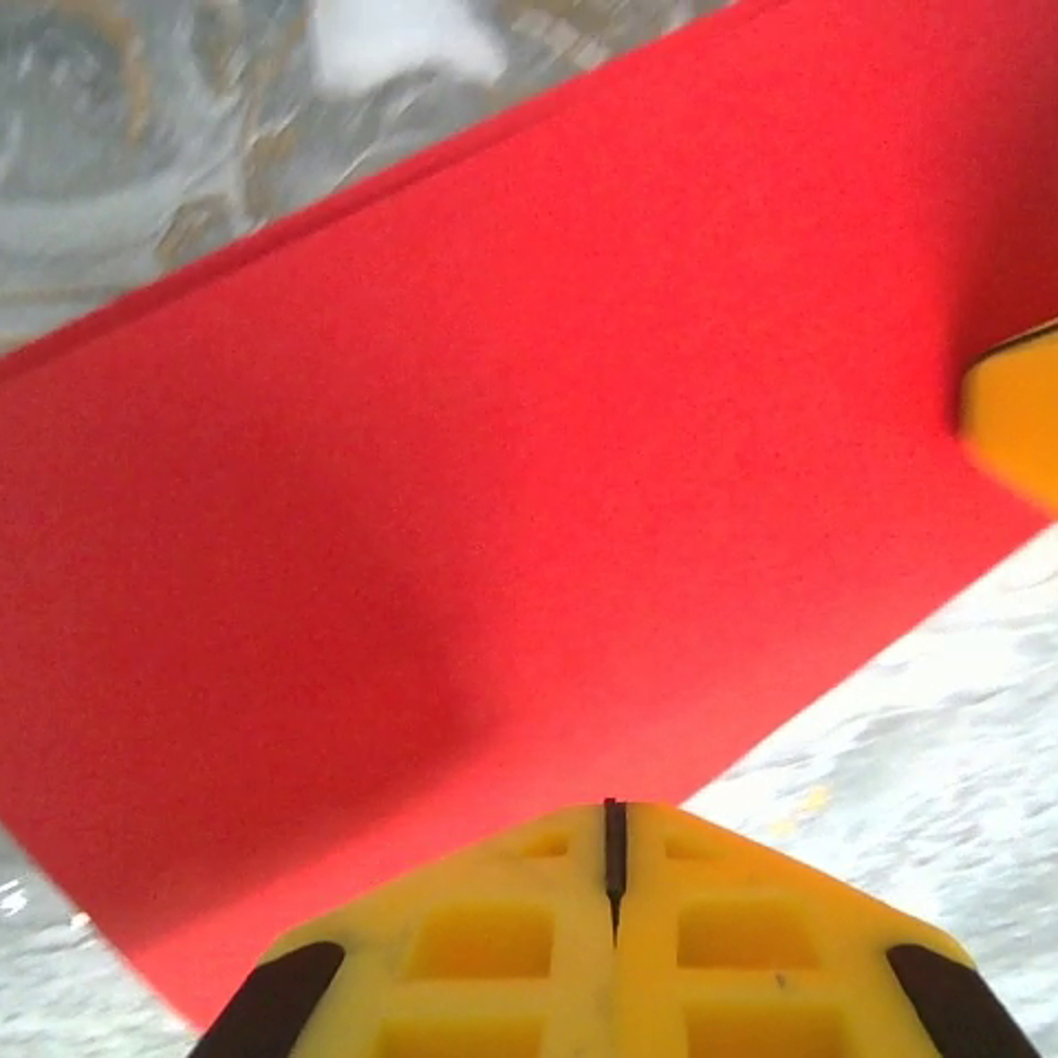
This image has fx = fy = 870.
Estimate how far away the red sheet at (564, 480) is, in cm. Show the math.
Physical size: about 9.6 cm
Endpoints: (411, 164), (708, 777)
Size in pixels = sqrt((708 - 411)^2 + (777 - 164)^2) = 681 px
Depth = focal length * physical size / size in pixels = 870 * 9.6 / 681 = 12.3 cm
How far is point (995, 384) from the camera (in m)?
0.128
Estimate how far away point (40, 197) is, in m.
0.089
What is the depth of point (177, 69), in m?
0.091
